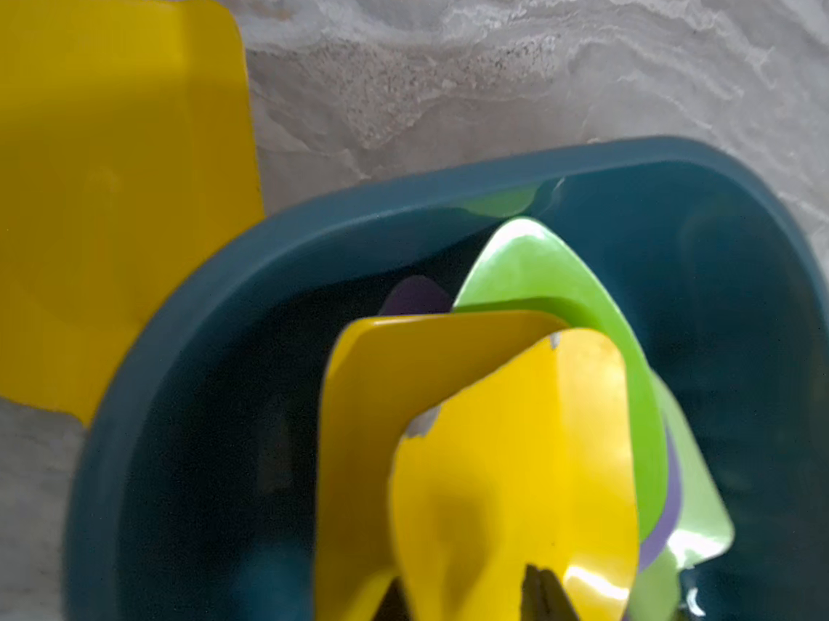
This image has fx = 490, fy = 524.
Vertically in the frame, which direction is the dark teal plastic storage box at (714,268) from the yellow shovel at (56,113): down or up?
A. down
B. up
A.

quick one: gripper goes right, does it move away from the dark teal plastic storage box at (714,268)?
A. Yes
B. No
B.

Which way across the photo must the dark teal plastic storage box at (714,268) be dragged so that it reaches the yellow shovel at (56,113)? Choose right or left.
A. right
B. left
B.

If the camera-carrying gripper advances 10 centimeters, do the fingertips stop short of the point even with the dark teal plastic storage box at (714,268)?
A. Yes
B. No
B.

